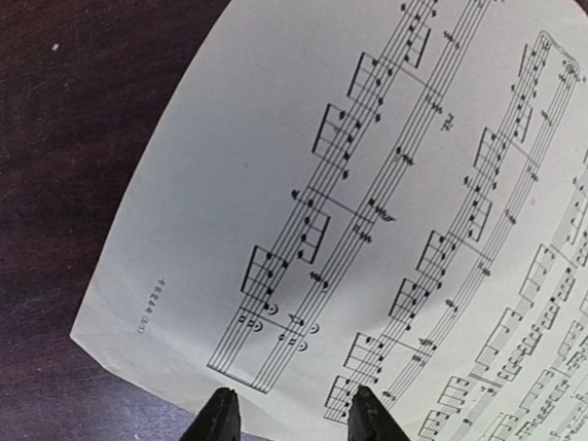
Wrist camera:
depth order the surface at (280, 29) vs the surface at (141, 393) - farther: the surface at (141, 393)
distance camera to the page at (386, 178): 4.0 in
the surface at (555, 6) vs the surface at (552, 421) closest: the surface at (555, 6)
